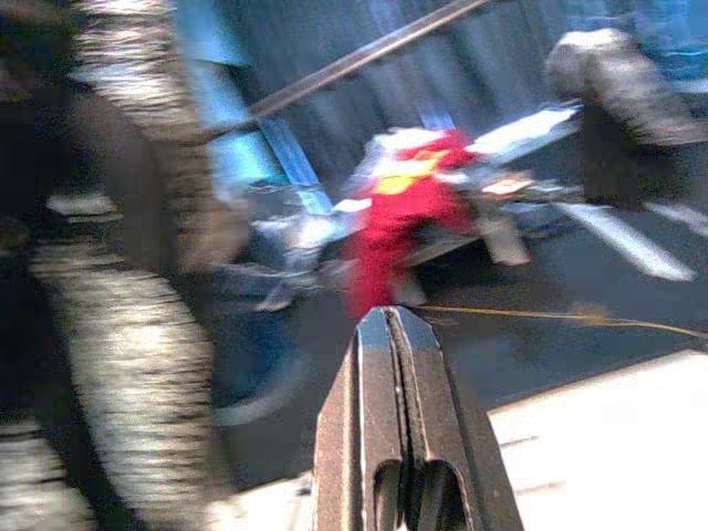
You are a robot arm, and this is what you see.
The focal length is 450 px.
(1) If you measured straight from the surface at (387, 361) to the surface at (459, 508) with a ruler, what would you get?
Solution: approximately 2.6 cm
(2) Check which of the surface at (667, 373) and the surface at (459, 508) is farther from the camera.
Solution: the surface at (667, 373)
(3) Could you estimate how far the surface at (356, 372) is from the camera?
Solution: approximately 8.2 cm
